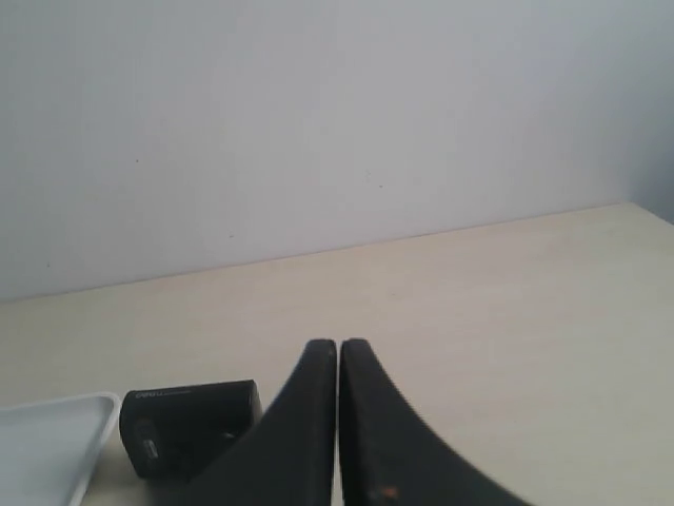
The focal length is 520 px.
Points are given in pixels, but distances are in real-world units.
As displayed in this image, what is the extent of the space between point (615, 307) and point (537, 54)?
11.97 inches

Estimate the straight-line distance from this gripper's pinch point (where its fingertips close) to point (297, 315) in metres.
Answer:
0.458

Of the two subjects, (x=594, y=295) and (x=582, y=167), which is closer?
(x=594, y=295)

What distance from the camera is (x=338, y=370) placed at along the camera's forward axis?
0.103 meters

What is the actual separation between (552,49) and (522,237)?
0.228m

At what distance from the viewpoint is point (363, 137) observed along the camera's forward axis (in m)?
0.645

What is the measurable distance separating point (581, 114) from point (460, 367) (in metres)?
0.383

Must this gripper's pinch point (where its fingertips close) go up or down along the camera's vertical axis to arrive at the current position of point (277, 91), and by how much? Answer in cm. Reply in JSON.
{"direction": "up", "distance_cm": 20.0}

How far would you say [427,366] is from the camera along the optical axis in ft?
1.528

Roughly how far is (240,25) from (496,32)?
0.956 feet

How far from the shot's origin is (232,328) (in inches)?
22.40

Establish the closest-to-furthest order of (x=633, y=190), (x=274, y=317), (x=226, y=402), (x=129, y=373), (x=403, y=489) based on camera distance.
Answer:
(x=403, y=489) → (x=226, y=402) → (x=129, y=373) → (x=274, y=317) → (x=633, y=190)

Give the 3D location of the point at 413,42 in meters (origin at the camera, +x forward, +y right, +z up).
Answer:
(0.601, 0.090, 0.218)

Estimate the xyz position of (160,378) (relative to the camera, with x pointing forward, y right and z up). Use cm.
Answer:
(50.5, -16.9, -14.2)

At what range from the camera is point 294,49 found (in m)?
0.595

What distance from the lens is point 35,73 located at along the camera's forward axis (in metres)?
0.587

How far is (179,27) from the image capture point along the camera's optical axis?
57.7 centimetres

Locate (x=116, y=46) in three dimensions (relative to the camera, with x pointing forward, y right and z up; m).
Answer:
(0.581, -0.243, 0.205)

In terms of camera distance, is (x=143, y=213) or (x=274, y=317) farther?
(x=143, y=213)

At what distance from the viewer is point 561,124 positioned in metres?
0.657

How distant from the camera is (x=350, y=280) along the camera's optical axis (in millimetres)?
625

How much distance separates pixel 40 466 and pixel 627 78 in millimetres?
733

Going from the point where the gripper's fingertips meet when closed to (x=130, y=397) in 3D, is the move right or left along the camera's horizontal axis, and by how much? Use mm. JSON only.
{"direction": "left", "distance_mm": 146}

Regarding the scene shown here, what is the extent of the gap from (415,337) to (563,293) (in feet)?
0.545

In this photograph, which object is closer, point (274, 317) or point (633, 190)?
point (274, 317)

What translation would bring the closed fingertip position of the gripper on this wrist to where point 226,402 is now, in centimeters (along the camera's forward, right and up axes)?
(23.8, -7.6, -8.3)

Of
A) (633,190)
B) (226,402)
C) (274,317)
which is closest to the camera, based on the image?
(226,402)
